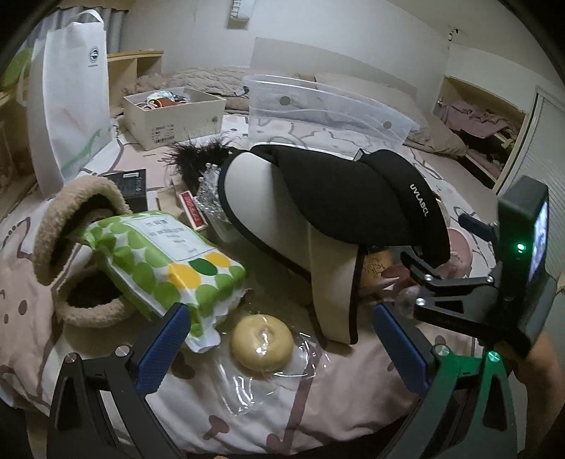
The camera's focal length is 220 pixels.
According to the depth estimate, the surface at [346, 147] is 40.9 cm from the camera.
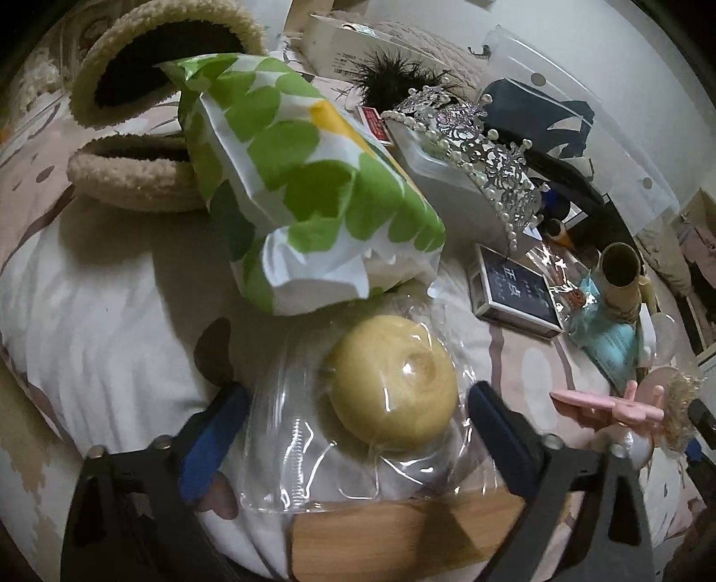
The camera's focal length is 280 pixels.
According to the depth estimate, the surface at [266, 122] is 7.0 cm from the camera.
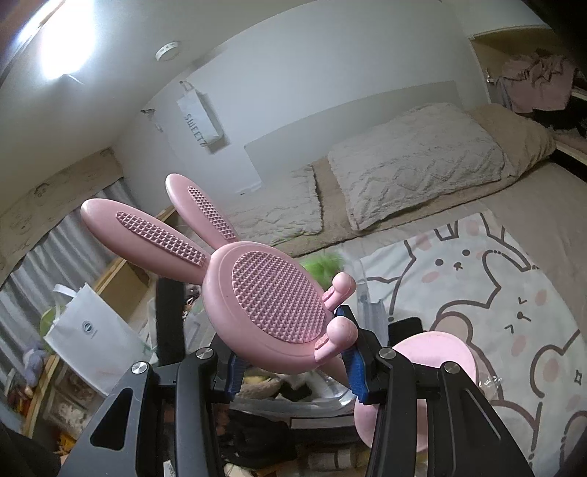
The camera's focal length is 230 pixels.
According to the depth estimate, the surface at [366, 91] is 81.1 cm from the camera.
